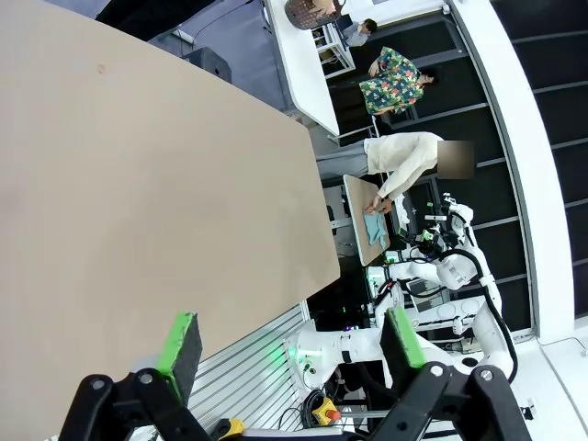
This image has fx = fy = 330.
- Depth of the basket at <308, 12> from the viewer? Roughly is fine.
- 132 cm
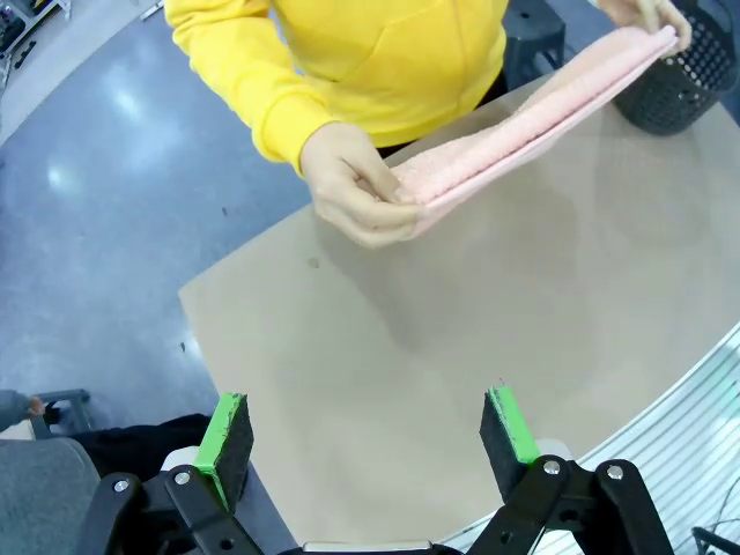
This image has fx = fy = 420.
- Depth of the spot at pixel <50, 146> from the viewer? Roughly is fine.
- 217 cm
